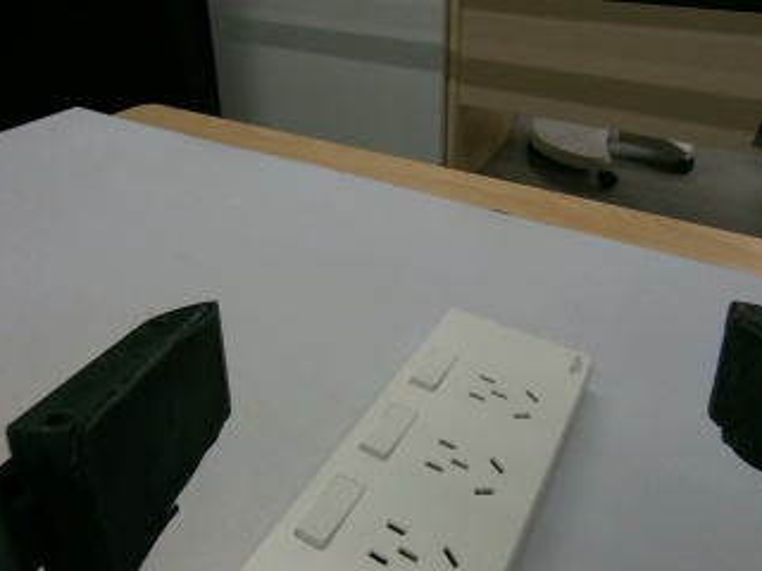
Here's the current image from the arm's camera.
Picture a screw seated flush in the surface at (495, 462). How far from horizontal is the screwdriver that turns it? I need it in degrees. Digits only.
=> 89
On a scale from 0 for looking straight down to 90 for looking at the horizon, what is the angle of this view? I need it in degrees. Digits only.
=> 53
